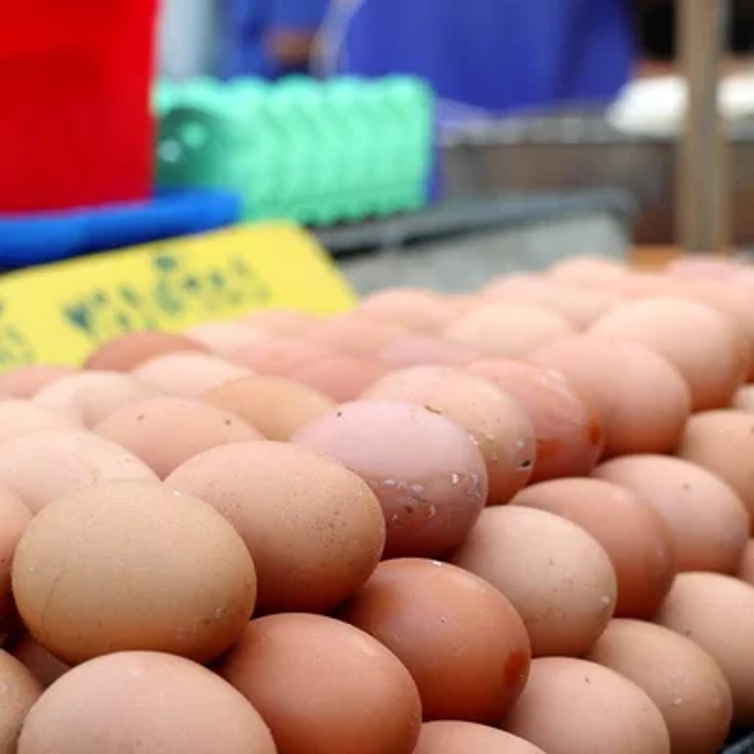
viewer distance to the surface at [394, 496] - 63.0 cm
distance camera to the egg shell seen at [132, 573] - 57.1 cm
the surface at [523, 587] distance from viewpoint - 64.3 cm
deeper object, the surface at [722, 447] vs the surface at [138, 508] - The surface at [722, 447]
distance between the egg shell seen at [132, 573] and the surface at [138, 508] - 1.7 cm
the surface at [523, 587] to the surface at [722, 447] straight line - 11.6 cm
